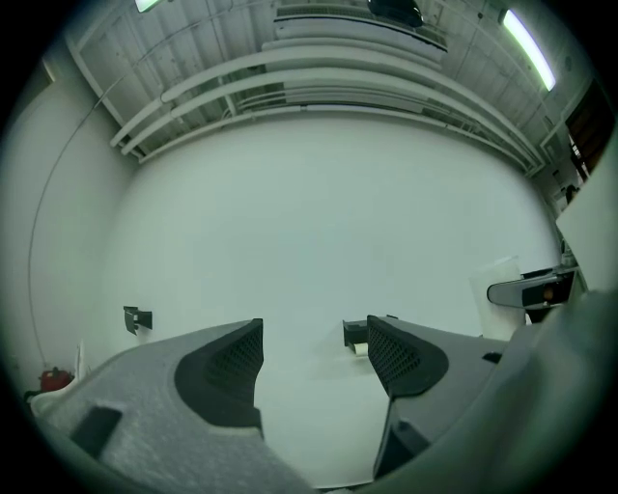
Of the two, pixel column 343, row 340 and pixel column 209, row 154, the farther is pixel column 209, row 154.
Pixel column 291, row 255 lies at roughly 21.9 inches from the camera.
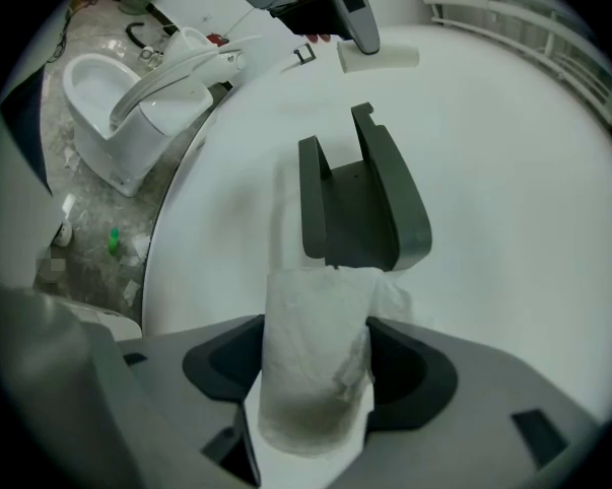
Of the two, the holder at column 359, row 196 and the roll at column 317, row 373, the farther is the holder.
Pixel column 381, row 327 lies at roughly 2.7 inches from the camera.
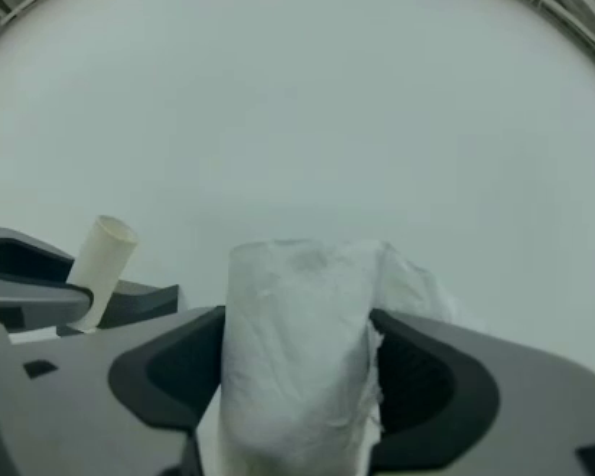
Of the two, the fresh toilet paper roll at column 299, row 331 and pixel column 184, row 16, the farther is pixel column 184, row 16.
Pixel column 254, row 206 lies at roughly 11.0 inches from the camera.
